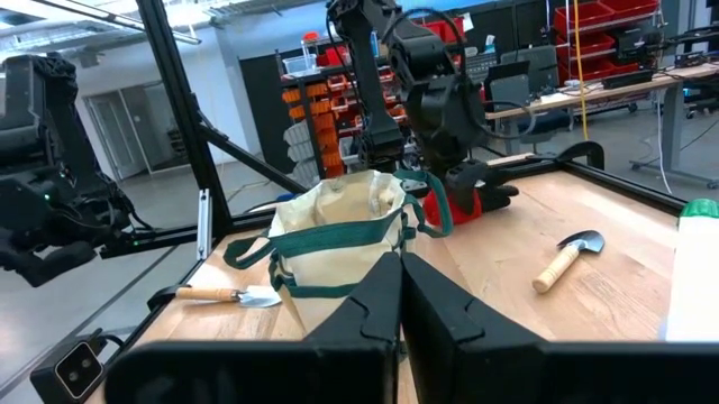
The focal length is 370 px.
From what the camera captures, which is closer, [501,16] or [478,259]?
[478,259]

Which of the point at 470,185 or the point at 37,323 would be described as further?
the point at 37,323

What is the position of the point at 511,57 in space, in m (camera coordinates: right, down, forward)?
(1.334, -1.299, 3.195)

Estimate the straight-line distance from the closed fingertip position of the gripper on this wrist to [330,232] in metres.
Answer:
0.180

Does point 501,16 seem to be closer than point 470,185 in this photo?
No

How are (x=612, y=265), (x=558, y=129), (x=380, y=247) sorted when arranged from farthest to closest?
(x=558, y=129) → (x=612, y=265) → (x=380, y=247)

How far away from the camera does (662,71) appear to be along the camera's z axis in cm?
254.4

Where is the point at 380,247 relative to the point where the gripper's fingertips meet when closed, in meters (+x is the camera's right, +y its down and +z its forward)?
(0.005, 0.016, 0.179)

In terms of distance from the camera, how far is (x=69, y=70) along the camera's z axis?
2.292 ft

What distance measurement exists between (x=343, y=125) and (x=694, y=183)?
2.536 meters

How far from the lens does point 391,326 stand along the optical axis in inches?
2.49

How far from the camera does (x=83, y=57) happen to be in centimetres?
464.6

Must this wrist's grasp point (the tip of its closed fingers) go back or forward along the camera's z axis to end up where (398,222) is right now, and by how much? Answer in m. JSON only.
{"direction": "forward", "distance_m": 0.211}

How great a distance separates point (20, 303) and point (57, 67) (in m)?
3.180

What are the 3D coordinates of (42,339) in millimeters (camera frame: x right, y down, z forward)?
(-1977, 839, 2223)

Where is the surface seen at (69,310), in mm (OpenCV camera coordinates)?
(-2075, 754, 2545)

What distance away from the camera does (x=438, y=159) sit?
55.0 centimetres

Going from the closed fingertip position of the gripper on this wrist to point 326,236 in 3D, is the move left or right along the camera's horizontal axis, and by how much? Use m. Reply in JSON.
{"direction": "left", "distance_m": 0.038}

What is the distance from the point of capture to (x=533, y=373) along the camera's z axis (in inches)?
1.45

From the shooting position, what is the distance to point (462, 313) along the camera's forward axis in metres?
0.067

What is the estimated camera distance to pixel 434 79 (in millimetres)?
494

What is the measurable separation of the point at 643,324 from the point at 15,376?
9.014ft

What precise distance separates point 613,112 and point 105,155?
695.1 centimetres

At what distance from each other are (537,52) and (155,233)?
344.9 centimetres

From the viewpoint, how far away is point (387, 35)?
1.773ft

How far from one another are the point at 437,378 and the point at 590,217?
0.557 metres

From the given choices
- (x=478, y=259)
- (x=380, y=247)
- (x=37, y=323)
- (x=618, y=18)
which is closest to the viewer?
(x=380, y=247)
